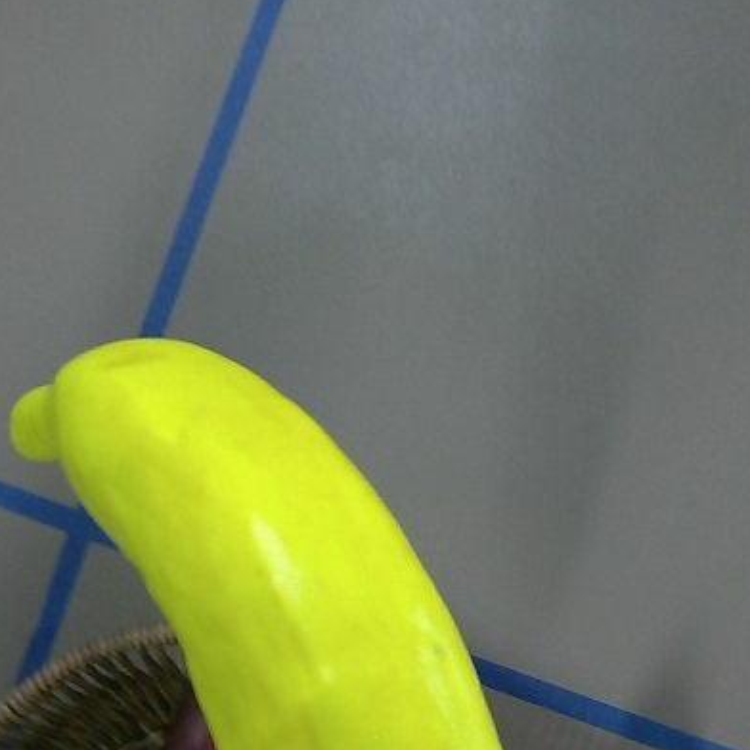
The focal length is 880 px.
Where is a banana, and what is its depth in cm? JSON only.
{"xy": [331, 670], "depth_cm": 13.4}
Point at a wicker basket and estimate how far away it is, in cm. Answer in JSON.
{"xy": [81, 727], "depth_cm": 33.9}
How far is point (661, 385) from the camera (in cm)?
36.3
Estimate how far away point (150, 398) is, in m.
0.16
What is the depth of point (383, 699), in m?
0.13
